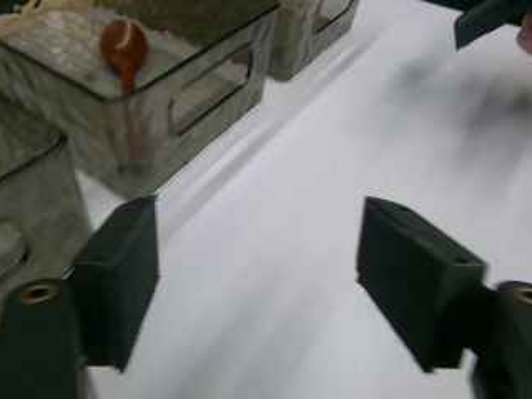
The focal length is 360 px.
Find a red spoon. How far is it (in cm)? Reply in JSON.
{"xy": [125, 50], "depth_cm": 30.5}
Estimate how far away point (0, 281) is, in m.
0.15
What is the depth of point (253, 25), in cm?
22.6
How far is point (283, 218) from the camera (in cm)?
22.7
